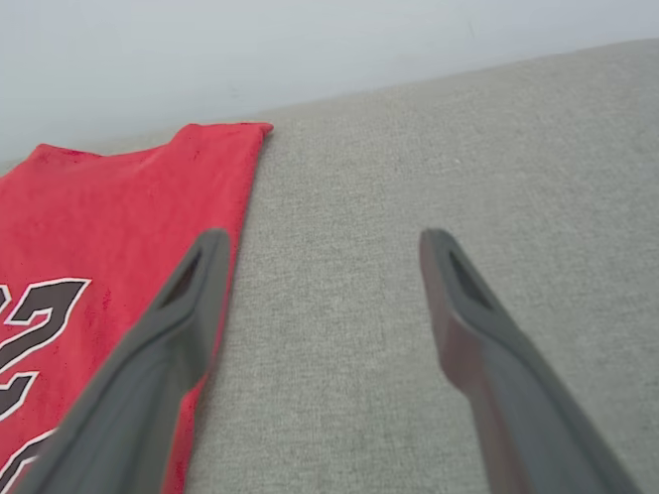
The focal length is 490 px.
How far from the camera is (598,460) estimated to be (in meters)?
0.063

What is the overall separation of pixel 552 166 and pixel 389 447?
189 mm

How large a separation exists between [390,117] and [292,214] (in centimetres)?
12.2

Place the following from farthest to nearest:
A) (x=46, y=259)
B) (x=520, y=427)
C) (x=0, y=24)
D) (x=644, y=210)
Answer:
(x=0, y=24)
(x=46, y=259)
(x=644, y=210)
(x=520, y=427)

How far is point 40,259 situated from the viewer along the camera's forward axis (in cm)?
30.7

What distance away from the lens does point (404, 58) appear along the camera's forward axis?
1.775 feet

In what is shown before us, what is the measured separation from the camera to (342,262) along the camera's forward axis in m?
0.259

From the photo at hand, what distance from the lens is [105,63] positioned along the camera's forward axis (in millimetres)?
531

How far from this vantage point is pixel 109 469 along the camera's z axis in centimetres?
6.3

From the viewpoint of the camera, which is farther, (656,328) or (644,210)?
(644,210)

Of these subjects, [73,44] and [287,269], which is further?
[73,44]

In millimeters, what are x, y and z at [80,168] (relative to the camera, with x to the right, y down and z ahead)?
(-201, -64, 383)

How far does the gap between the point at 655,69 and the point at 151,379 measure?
0.408m

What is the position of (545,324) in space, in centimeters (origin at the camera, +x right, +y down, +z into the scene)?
(9.5, 3.4, 21.8)

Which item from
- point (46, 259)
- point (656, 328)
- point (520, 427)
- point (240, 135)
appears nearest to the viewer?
point (520, 427)

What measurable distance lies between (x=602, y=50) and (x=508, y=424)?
0.418 meters

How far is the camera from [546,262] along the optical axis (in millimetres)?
239

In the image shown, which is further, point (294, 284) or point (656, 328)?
point (294, 284)

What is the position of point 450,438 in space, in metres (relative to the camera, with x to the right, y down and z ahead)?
(0.046, 0.074, 0.193)

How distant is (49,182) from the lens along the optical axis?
1.220ft

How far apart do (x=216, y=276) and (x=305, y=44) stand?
0.486m

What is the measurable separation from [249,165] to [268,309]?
0.127 m

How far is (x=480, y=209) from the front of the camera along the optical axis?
0.269m
